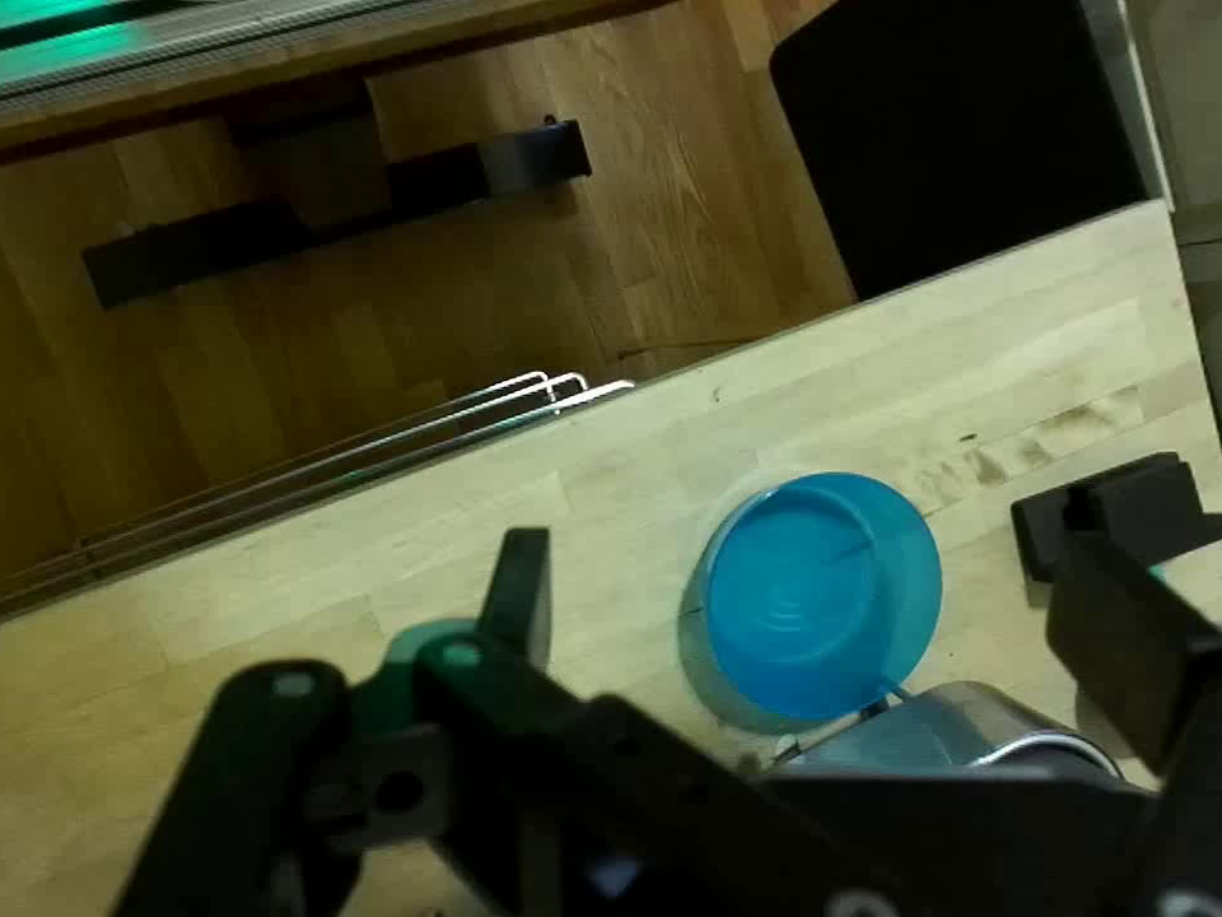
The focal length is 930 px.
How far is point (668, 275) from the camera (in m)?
1.374
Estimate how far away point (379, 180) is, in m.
0.918
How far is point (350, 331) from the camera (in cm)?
129.6
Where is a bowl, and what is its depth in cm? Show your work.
Pixel: (819, 600)
Edge pixels: (813, 721), (825, 473)
Apparent span = sqrt((825 - 813)^2 + (721 - 473)^2) = 248 px
Real span: about 11.9 cm
Depth = focal length * real span / apparent span = 930 * 11.9 / 248 = 44.6 cm
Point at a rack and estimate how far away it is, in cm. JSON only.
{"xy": [920, 732], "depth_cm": 40.8}
